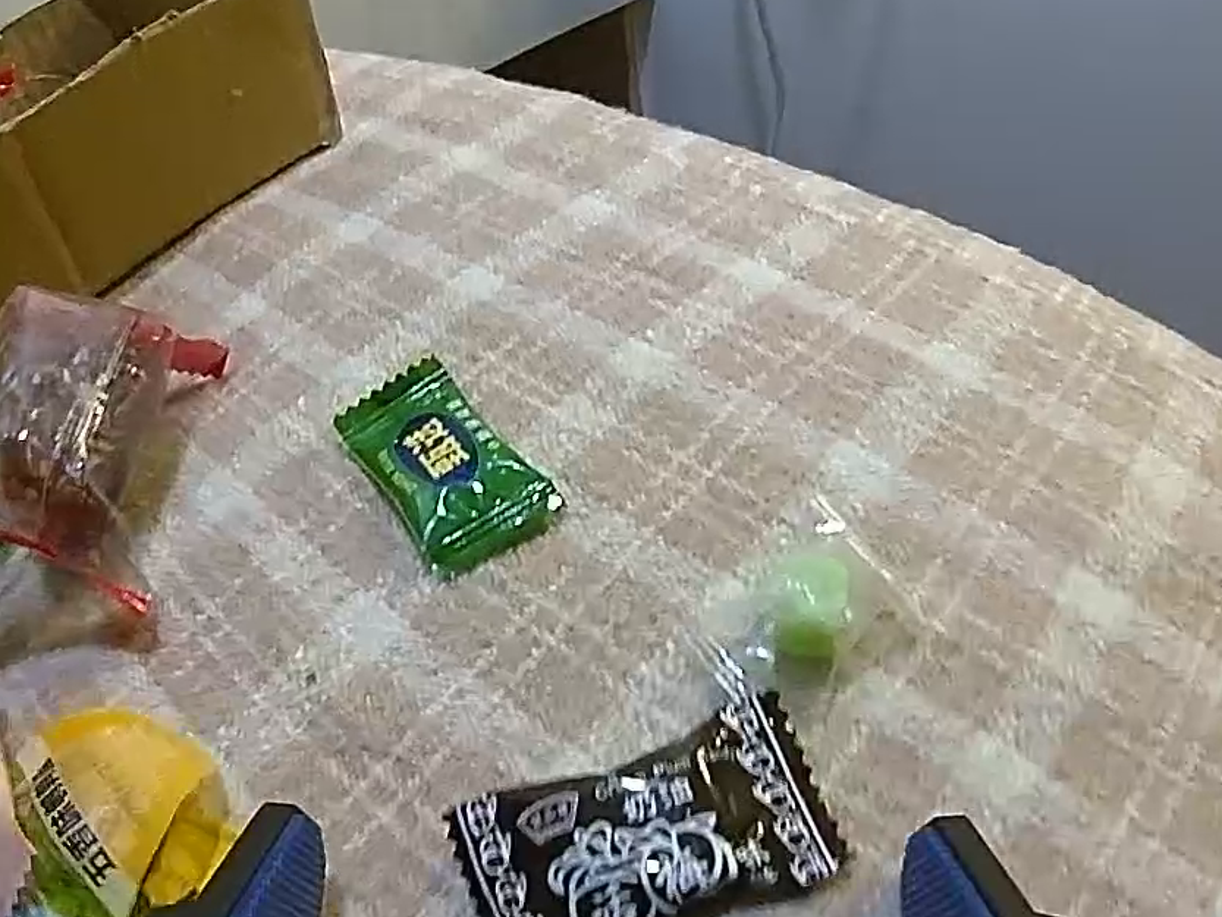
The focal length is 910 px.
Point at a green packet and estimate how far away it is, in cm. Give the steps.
Position in the image: (448, 465)
Edge pixels: (392, 506), (497, 433)
Apparent size = √((497 − 392)² + (506 − 433)²) = 128 px
Real size ≈ 2.3 cm
Distance = focal length × real size / apparent size = 910 × 2.3 / 128 = 16.4 cm
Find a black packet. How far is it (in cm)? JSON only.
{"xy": [641, 867], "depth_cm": 11.5}
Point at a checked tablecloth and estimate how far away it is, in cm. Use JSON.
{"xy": [1112, 567], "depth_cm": 14.3}
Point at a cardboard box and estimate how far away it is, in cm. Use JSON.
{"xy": [41, 203], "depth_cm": 18.6}
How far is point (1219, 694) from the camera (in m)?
0.127
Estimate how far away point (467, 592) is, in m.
0.153
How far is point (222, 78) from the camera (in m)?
0.210
